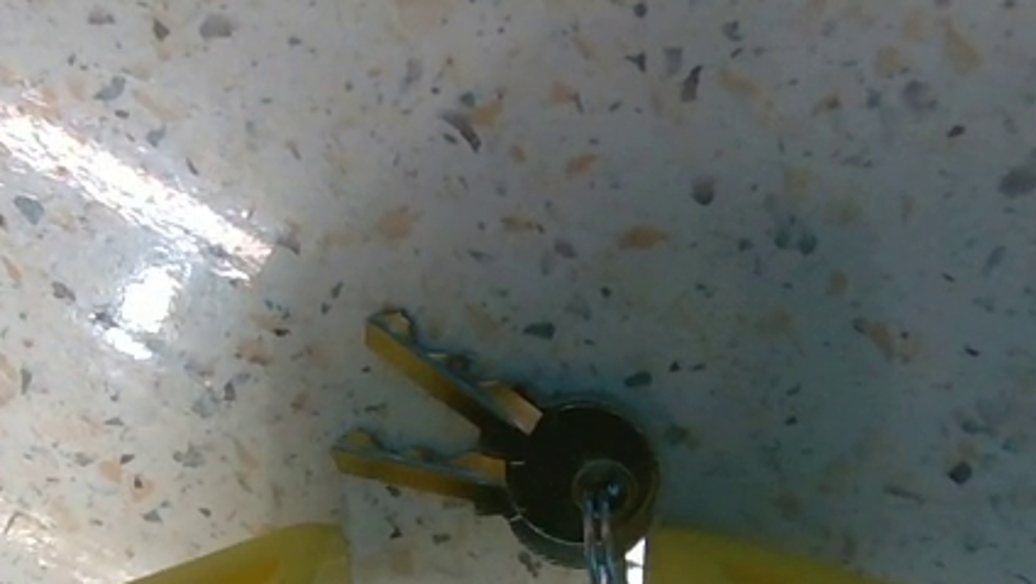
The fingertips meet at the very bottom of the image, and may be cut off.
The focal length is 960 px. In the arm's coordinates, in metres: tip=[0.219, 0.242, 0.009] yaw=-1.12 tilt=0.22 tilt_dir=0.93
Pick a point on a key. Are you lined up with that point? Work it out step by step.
Key: pixel (565, 467)
Spot straight below the gripper: (495, 564)
Offset right in the image ≈ 0.007 m
Offset up in the image ≈ 0.012 m
Image right, in the arm's axes = (cos(yaw), sin(yaw)) = (cos(-1.12), sin(-1.12)) = (0.436, -0.900)
Image up, in the arm's axes = (-sin(yaw), cos(yaw)) = (0.900, 0.436)
Move = offset right · image right + offset up · image up = 0.007 · (0.436, -0.900) + 0.012 · (0.900, 0.436) = (0.014, -0.001) m
New position = tip + move = (0.219, 0.242) + (0.014, -0.001) = (0.233, 0.241) m
Length of the move = √(0.014² + (-0.001)²) = 0.014 m
Lined up (within 0.02 m)? 0.014 < 0.02, so yes
